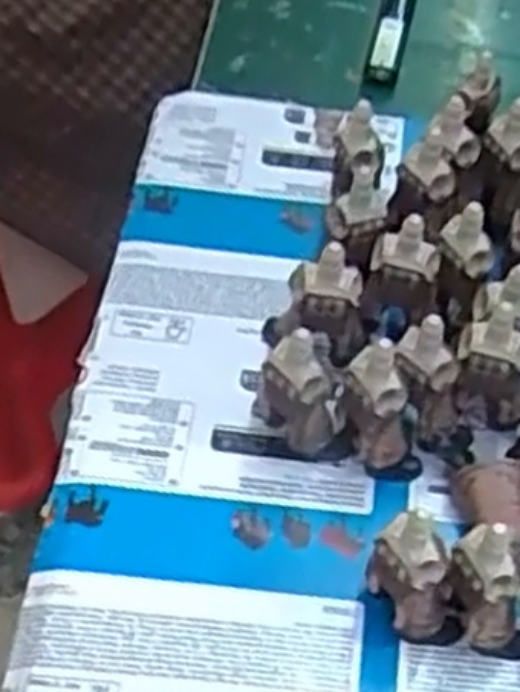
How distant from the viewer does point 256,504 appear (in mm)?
380

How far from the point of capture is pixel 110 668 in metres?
0.345

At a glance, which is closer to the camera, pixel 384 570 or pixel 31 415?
pixel 384 570

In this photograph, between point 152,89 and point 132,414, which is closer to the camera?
point 132,414

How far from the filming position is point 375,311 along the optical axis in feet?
1.341

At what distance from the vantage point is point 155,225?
45.9cm

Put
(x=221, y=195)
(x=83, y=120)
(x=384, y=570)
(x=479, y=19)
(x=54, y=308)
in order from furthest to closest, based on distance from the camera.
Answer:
(x=54, y=308) > (x=83, y=120) > (x=479, y=19) > (x=221, y=195) > (x=384, y=570)

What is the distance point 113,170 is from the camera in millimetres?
831

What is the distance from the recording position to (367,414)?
0.361m

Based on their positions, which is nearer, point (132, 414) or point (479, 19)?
point (132, 414)

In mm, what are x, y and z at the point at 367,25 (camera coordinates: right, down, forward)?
(51, -148, 532)

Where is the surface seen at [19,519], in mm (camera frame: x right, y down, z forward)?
(-248, 181, 1180)

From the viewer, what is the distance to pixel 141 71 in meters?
0.794

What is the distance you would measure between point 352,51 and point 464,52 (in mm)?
51

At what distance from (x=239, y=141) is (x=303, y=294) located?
127mm

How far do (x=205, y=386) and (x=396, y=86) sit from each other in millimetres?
179

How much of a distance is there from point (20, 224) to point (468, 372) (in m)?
0.560

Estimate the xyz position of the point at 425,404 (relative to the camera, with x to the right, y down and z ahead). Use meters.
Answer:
(0.055, 0.020, 0.371)

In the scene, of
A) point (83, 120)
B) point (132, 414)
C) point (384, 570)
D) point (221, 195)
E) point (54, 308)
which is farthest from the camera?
point (54, 308)

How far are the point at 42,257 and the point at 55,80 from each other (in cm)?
27.2

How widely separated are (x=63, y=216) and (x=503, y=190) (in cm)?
50.0

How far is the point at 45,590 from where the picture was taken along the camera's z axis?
363 mm

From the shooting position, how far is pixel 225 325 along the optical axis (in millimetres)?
425
